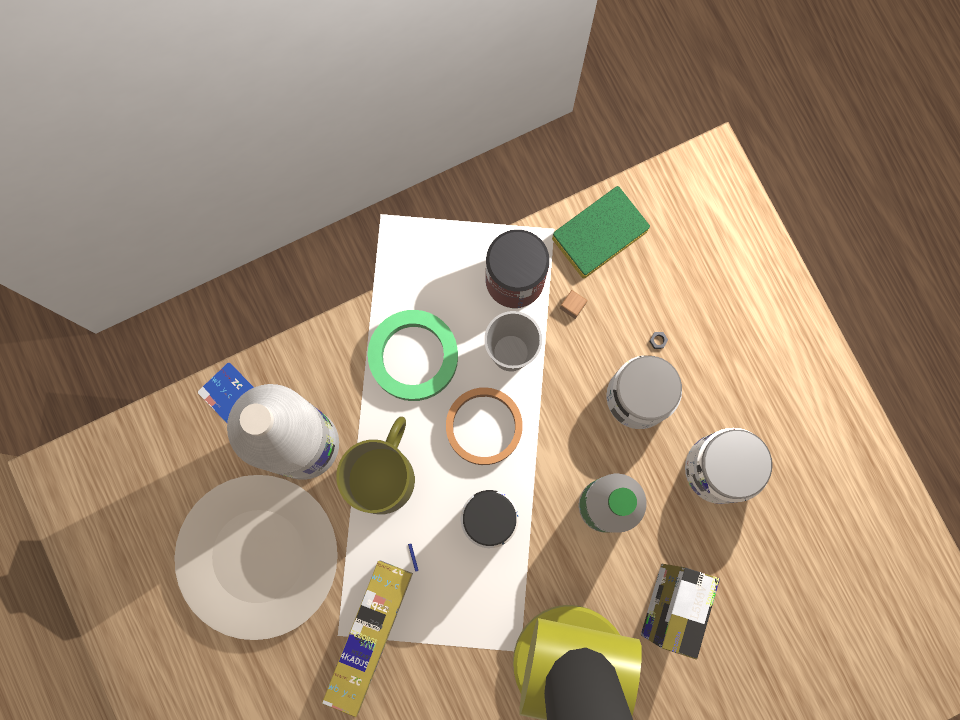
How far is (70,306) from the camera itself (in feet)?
6.596

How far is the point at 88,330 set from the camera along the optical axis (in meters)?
2.217

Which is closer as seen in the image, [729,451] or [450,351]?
[729,451]

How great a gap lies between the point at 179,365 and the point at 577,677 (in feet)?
4.357

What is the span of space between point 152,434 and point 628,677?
645 mm

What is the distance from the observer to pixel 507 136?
2.244 m

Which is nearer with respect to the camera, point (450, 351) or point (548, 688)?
point (548, 688)

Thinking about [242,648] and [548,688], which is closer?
[548,688]

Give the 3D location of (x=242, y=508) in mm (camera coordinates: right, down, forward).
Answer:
(-288, 180, 1404)

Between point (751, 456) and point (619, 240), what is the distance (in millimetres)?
313

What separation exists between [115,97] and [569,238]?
1.890ft

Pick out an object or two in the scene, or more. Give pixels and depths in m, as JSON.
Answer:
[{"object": "cup", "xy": [513, 340], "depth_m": 1.436}]

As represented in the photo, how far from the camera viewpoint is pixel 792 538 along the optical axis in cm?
140.6

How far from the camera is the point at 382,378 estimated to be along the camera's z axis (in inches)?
55.46

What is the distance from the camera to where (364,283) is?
2.232 meters

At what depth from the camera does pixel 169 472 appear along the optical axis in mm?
1416

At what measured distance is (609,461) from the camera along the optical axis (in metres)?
1.419

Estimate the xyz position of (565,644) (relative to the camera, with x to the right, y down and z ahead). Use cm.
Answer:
(8.9, 29.6, 120.7)
